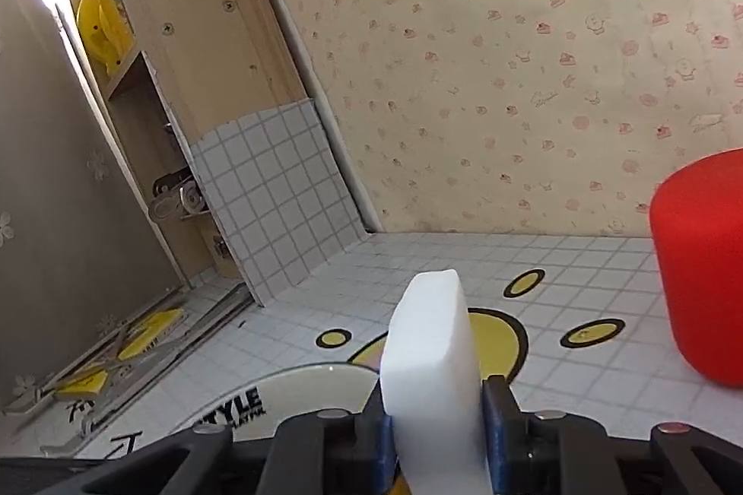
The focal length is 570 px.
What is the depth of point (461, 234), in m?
0.484
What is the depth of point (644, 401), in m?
0.228
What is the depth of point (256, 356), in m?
0.405
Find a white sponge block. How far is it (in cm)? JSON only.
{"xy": [433, 390], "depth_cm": 10.8}
